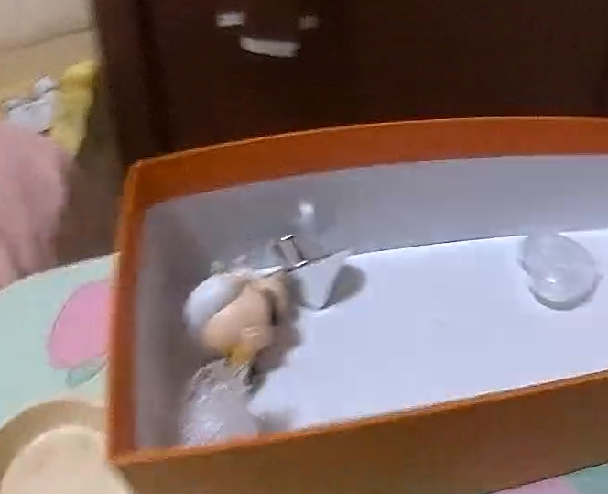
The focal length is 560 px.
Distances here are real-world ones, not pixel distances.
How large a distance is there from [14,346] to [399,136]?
0.627 ft

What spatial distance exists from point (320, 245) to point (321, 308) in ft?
0.092

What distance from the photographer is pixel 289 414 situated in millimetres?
196

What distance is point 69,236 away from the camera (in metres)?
0.582

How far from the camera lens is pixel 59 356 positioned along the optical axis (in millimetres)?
228

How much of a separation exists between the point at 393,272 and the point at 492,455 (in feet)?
0.375

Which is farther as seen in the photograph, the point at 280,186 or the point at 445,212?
the point at 445,212

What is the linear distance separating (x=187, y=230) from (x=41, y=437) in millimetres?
104

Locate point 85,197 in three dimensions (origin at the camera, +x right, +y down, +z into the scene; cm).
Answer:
(-26.6, -7.2, 65.8)

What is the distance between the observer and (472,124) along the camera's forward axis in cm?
21.5

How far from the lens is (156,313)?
19.2 cm

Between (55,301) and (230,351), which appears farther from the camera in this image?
(55,301)

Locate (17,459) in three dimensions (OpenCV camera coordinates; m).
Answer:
(-0.123, 0.079, 0.203)

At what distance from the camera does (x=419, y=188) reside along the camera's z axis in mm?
232

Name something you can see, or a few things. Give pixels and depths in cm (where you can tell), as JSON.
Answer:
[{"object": "small figurine", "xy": [242, 312], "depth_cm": 19.8}, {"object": "orange box", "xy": [461, 449], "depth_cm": 13.4}, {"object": "clear dome", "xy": [558, 270]}]

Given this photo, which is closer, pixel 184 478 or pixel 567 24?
pixel 184 478

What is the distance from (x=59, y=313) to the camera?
0.248m

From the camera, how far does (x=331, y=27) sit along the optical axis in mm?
730
